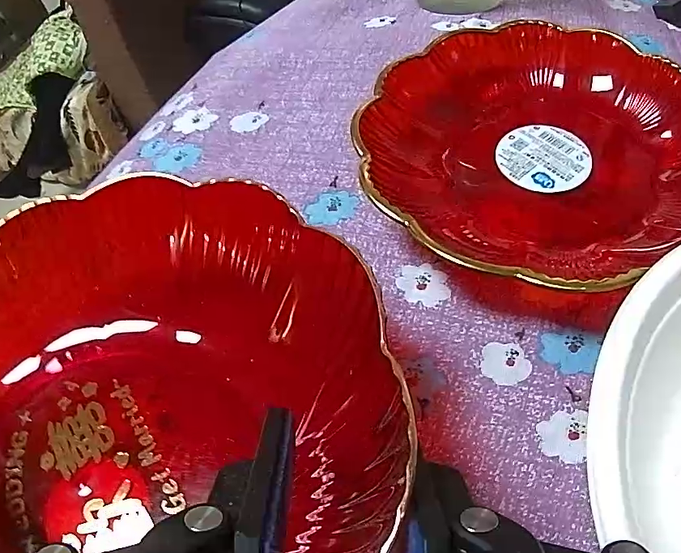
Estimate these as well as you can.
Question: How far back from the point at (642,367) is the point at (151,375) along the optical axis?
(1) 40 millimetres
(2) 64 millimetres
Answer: 2

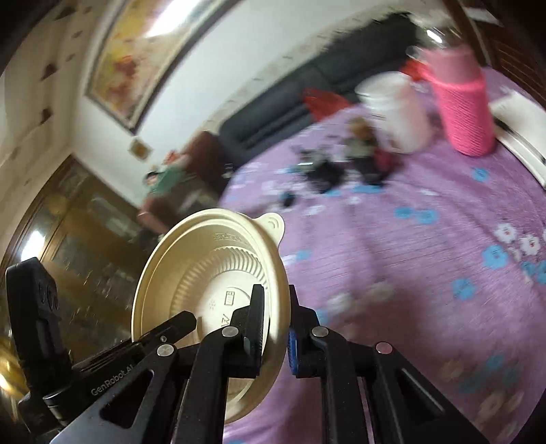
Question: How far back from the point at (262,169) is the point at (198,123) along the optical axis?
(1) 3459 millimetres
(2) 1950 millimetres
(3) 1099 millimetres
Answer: 3

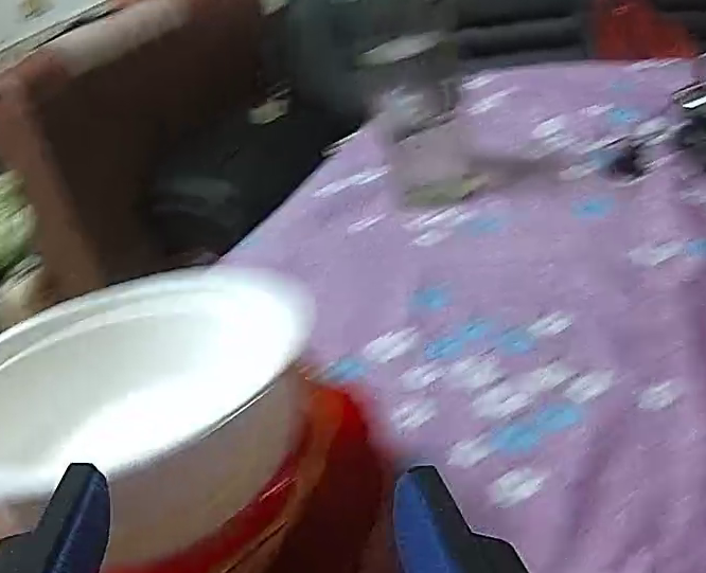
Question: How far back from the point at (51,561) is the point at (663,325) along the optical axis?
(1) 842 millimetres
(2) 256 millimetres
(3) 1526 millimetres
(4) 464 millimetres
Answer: 2

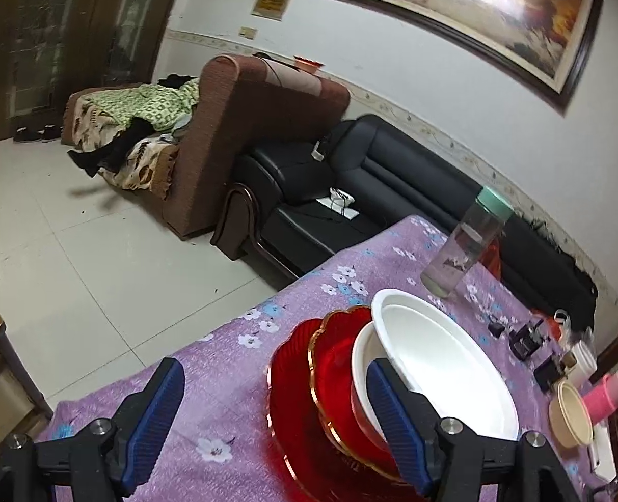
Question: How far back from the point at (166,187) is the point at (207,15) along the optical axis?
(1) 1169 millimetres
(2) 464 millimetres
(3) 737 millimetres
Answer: 3

